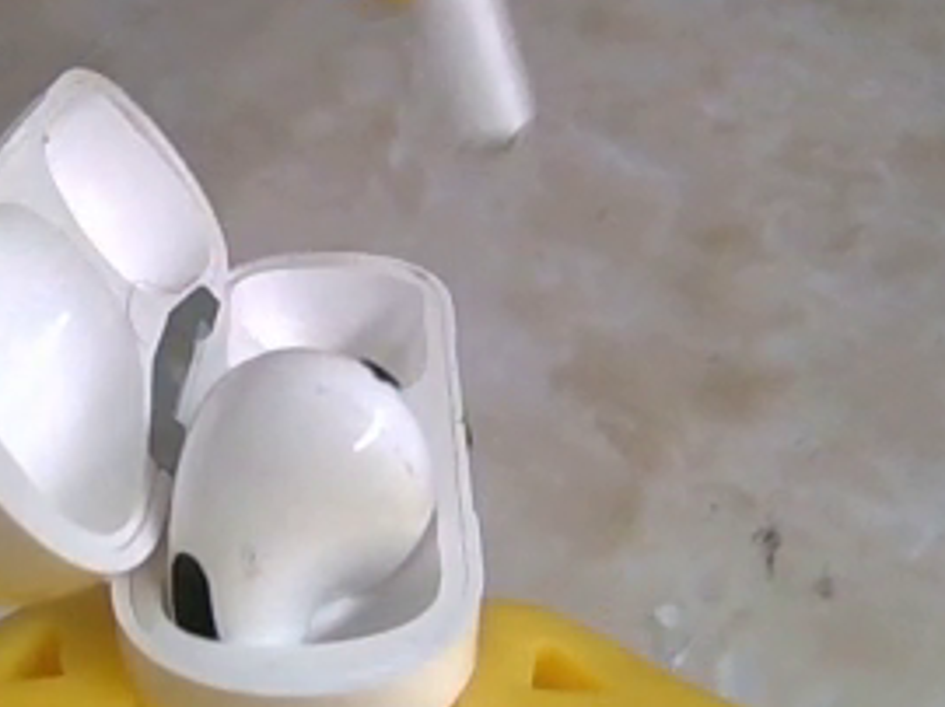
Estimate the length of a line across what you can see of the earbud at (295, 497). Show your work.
True span ≈ 1.5 cm
Edges: (173, 497), (432, 497)
Apparent span = 432 - 173 = 259 px
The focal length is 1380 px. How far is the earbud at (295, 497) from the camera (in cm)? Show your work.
Depth = focal length · true span / apparent span = 1380 · 1.5 / 259 = 8.0 cm
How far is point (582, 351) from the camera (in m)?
0.391
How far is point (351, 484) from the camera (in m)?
0.075
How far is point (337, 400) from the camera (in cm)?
7.6
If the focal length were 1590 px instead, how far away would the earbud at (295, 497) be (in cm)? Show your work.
Depth = focal length · true span / apparent span = 1590 · 1.5 / 259 = 9.2 cm
